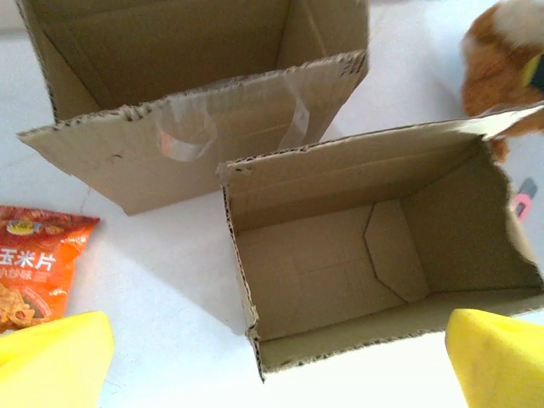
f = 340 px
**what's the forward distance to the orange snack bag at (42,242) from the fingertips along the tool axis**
22.3 cm

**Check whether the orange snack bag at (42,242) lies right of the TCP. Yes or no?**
no

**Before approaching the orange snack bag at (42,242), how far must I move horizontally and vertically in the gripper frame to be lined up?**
left: 24.3 cm, down: 11.5 cm

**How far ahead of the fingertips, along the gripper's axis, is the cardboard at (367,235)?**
29.8 cm

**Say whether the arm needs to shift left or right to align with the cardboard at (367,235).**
right

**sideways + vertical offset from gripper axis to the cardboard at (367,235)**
right: 11.7 cm, down: 14.9 cm

